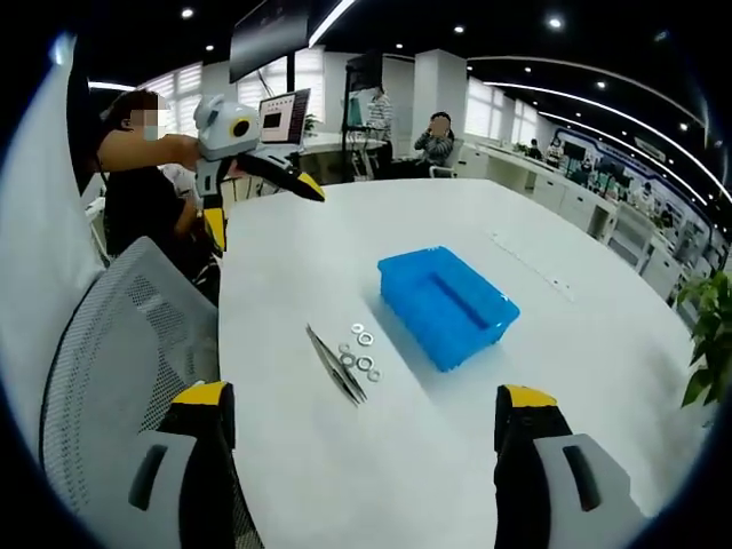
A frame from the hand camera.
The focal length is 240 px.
Does the tweezers at 334,363 fall at a range of less than 0.1 m from the camera?
No.
From where this photo was taken, how far away is the spot at 504,391? Answer in m. Roughly is fine. Just the number.
0.09
How far is the spot at 406,429 away from the spot at 504,391? Answer in m. Roughly is fine. Just the number.
0.14
Distance from camera to the spot at 531,177 minus distance to the spot at 421,277: what is it? Answer in m. Roughly is fine. Just the number.
2.62
